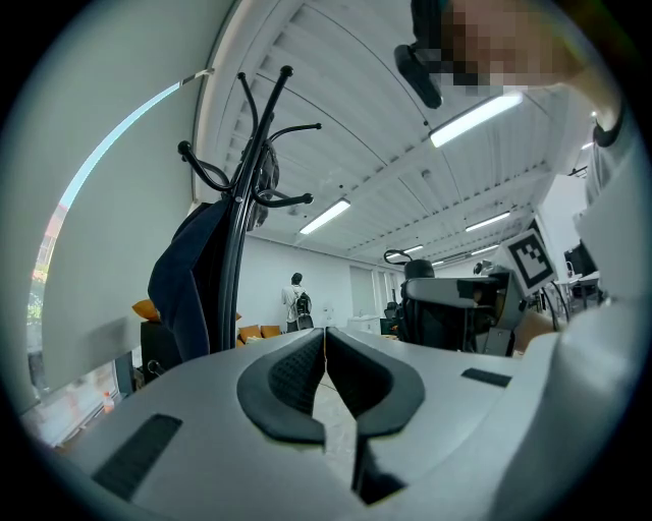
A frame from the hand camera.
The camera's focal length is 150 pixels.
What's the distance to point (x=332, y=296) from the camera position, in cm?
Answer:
396.2
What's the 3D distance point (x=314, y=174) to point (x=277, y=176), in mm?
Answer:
1829
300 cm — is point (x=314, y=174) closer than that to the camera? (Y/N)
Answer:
Y
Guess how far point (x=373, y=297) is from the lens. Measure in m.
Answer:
4.860
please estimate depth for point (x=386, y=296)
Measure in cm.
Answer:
488.0
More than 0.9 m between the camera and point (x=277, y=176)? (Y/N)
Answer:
N
